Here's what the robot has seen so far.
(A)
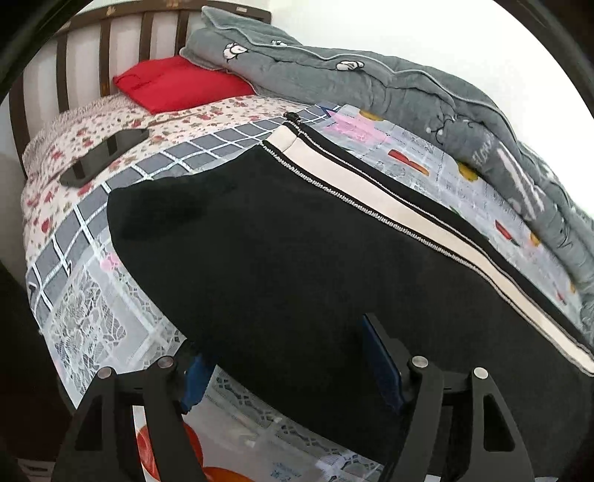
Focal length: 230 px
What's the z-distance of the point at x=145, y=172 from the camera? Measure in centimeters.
~18.3 cm.

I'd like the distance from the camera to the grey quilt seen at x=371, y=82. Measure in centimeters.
~40.4 cm.

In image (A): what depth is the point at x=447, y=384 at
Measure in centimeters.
~6.2 cm.

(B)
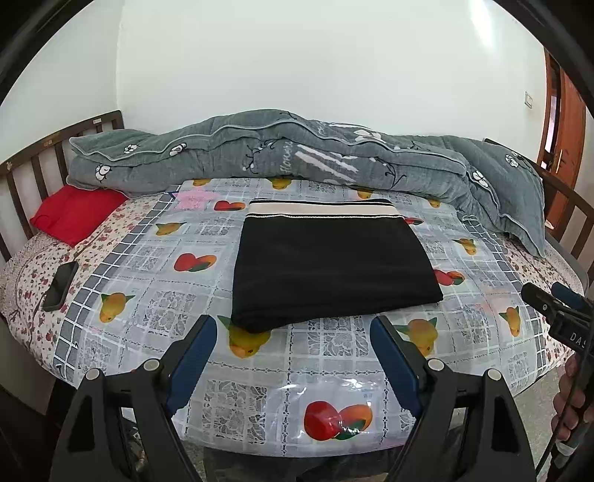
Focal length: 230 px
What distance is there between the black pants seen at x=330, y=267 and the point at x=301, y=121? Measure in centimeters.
~48.9 cm.

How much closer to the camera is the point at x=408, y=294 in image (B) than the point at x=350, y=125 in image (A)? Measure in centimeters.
7.3 cm.

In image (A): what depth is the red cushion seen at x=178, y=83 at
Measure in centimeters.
~35.8 cm.

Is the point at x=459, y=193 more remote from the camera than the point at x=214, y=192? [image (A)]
Yep.

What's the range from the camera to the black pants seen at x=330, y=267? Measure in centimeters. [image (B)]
~34.9 cm.

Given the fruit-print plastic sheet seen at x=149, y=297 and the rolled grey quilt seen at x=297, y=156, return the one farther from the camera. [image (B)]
The rolled grey quilt.

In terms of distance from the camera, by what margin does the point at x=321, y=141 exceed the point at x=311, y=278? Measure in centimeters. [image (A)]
~8.3 cm.

